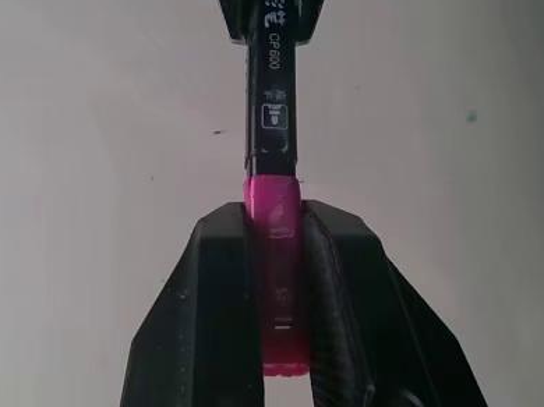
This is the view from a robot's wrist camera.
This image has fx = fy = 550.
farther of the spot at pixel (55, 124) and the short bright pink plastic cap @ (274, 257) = the spot at pixel (55, 124)
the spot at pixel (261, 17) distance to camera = 9.6 cm
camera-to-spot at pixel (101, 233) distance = 16.2 cm
